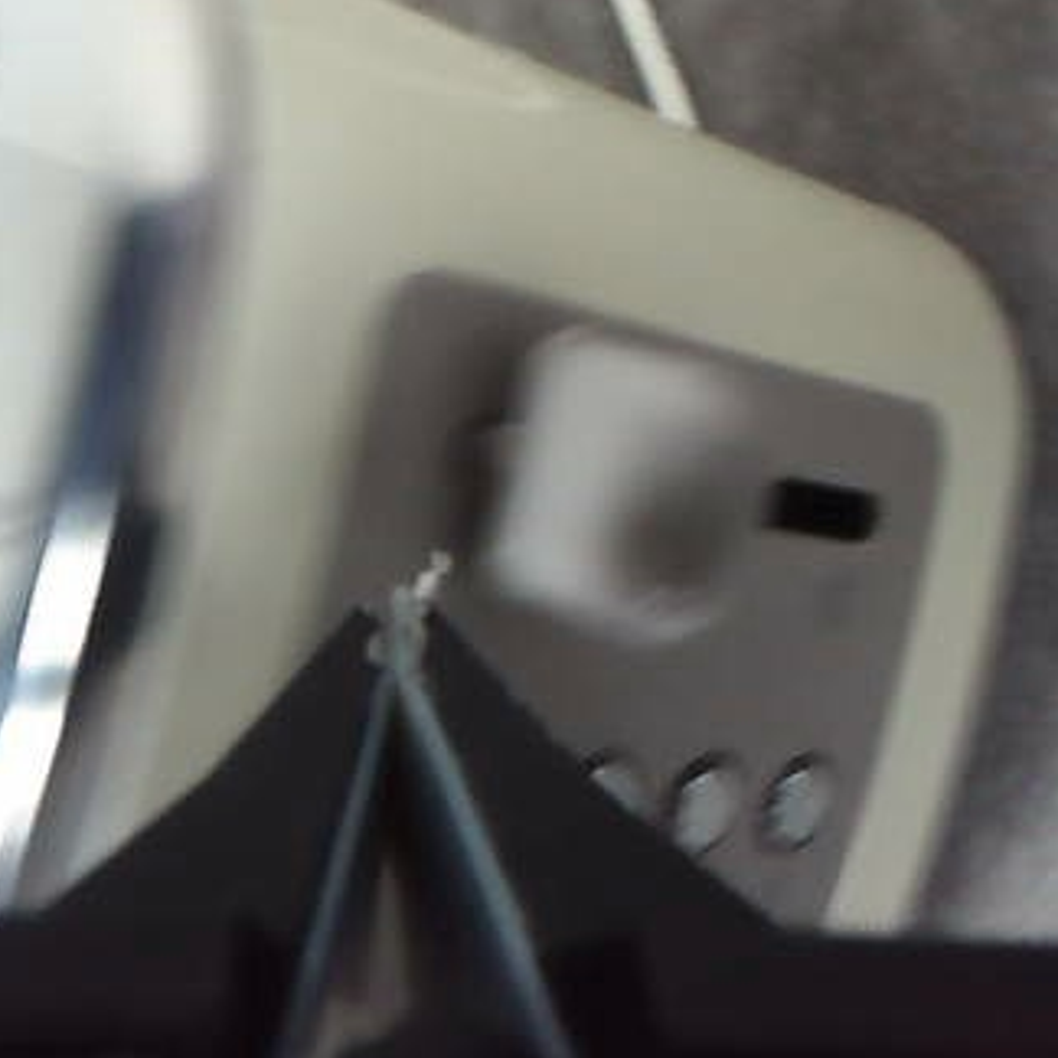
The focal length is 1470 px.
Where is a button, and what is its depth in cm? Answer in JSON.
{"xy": [804, 788], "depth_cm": 20.9}
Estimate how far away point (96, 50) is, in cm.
15.5
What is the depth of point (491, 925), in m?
0.085
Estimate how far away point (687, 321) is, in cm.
18.4
